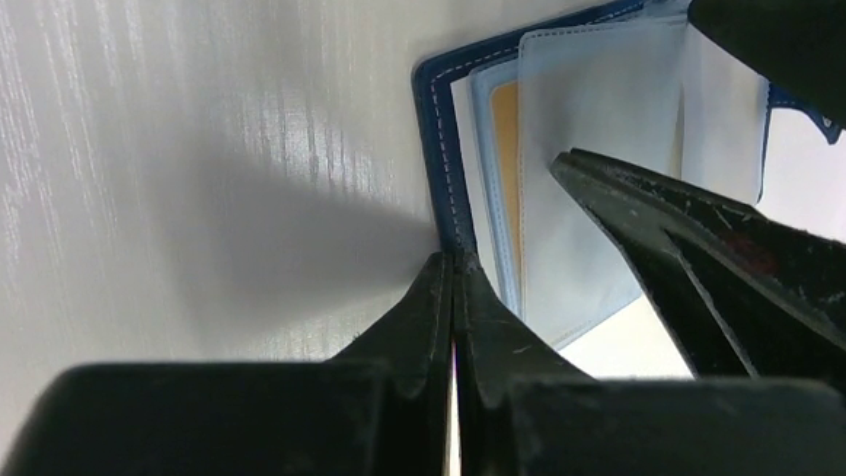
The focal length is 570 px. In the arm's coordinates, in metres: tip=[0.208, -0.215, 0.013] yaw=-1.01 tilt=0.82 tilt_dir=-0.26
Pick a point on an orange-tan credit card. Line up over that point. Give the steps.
Orange-tan credit card: at (504, 155)
Where the gripper would land: (445, 261)
Error right in the image ≈ 0.016 m
Error up in the image ≈ 0.028 m
Image right, in the arm's axes = (cos(yaw), sin(yaw)) = (cos(-1.01), sin(-1.01)) = (0.532, -0.847)
Image up, in the arm's axes = (-sin(yaw), cos(yaw)) = (0.847, 0.532)
Move = error right · image right + error up · image up = 0.016 · (0.532, -0.847) + 0.028 · (0.847, 0.532) = (0.032, 0.001) m
Goal = tip + move = (0.208, -0.215) + (0.032, 0.001) = (0.240, -0.214) m
Length of the move = √(0.032² + 0.001²) = 0.032 m
Lined up before moving (within 0.02 m)? 0.032 ≥ 0.02, so no
